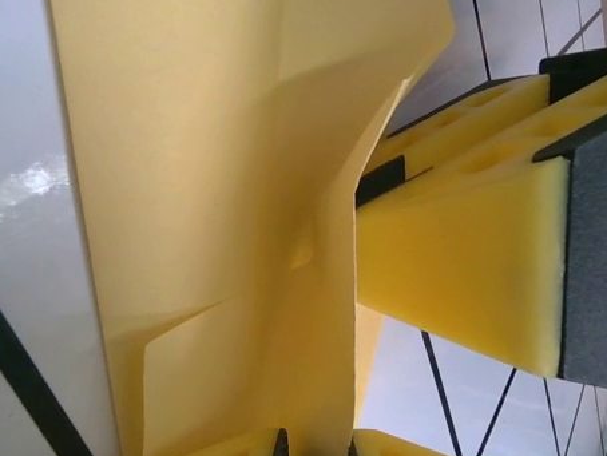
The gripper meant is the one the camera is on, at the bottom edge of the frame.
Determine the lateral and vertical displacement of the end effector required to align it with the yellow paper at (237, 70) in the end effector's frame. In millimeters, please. Move 15 millimeters to the left and 60 millimeters up.
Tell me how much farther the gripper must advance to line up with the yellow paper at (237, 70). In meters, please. Still 0.039 meters.
